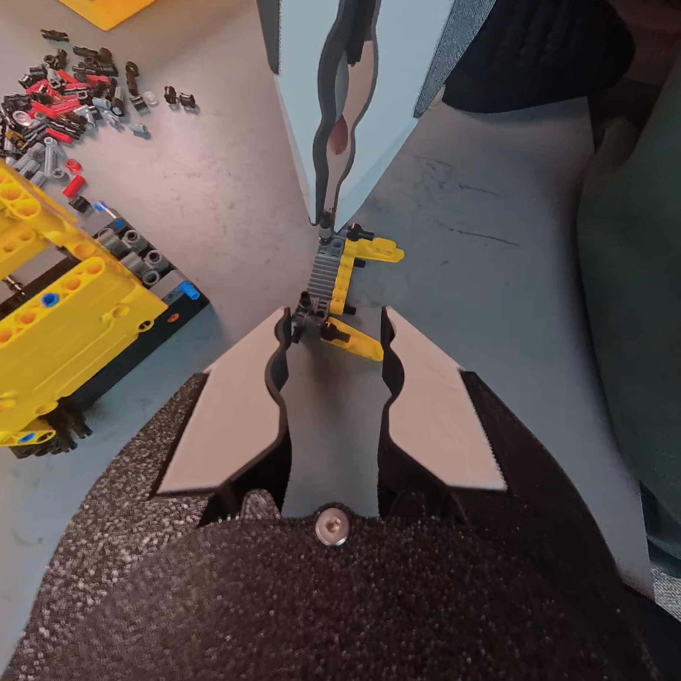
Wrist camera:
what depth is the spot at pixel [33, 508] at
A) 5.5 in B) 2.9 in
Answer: A)
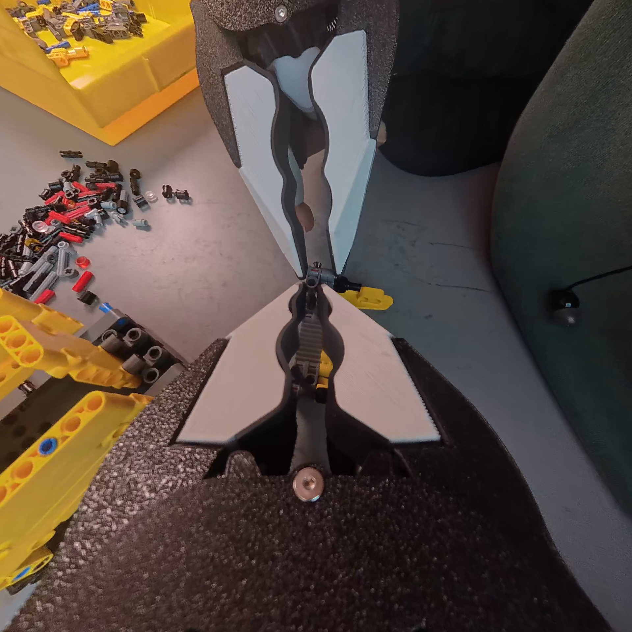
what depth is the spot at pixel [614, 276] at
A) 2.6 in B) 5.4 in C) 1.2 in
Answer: B)
